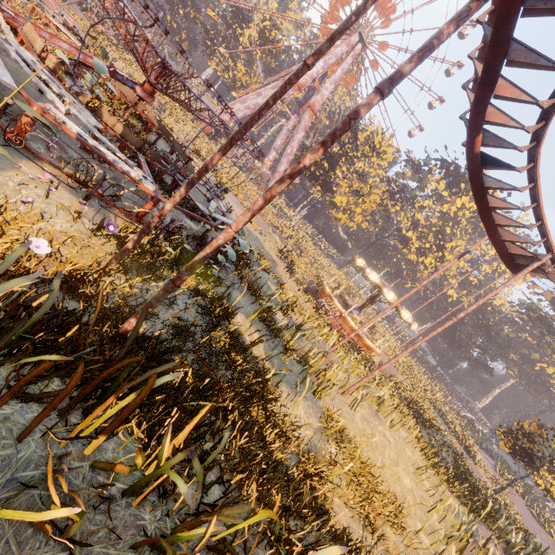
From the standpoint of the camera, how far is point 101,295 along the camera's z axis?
255 centimetres

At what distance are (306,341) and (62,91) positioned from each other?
42.2ft

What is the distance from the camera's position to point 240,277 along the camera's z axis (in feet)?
40.4

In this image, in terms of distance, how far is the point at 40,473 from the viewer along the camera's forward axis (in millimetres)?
2105

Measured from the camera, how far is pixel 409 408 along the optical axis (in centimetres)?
2052

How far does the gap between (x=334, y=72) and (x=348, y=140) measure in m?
13.0

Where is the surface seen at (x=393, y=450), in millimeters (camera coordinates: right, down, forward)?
(4706, 7033, 11281)

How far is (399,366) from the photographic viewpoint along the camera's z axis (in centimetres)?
2838

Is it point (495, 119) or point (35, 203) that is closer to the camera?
point (35, 203)

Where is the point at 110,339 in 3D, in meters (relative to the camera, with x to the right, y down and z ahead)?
(-2.63, 0.98, 4.37)

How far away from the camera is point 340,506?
7430mm

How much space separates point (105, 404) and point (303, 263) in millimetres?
27790

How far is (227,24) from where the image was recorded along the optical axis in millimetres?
45344

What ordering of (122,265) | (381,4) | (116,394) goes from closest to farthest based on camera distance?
(116,394), (122,265), (381,4)

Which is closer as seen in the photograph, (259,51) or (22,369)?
(22,369)

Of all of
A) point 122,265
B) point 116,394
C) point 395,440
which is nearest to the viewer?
point 116,394

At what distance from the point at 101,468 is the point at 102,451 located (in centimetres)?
27

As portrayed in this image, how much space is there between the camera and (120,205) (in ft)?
29.4

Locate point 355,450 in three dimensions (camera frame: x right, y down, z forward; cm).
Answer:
(248, 546, 876)

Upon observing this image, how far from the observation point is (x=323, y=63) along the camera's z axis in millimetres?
41562

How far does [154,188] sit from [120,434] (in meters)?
7.52

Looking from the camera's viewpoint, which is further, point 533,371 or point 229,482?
point 533,371

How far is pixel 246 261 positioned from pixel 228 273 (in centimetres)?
170
